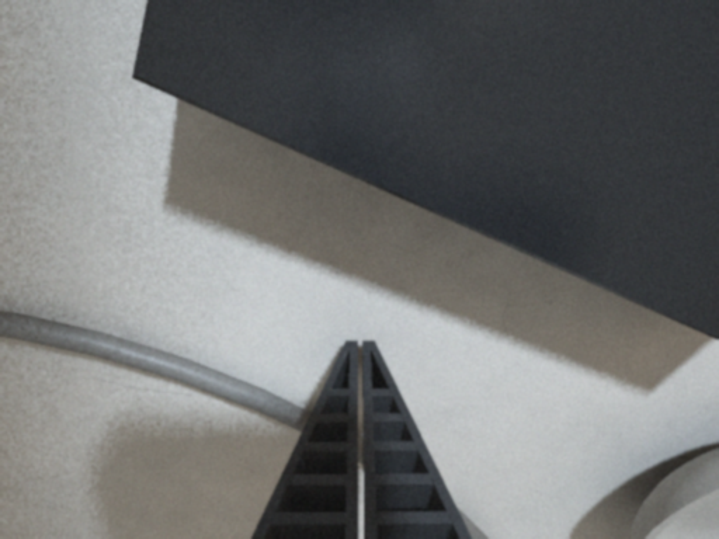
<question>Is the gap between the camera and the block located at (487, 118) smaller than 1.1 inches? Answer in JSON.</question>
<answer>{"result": false}</answer>
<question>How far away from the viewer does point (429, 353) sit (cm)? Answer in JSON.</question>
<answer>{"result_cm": 11.2}</answer>
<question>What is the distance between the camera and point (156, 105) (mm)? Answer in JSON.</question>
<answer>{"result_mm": 79}</answer>
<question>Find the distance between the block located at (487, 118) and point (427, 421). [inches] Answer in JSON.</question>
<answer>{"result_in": 3.6}</answer>
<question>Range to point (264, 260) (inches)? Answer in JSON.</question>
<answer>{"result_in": 3.8}</answer>
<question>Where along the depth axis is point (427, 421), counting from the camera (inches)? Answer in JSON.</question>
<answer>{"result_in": 5.0}</answer>
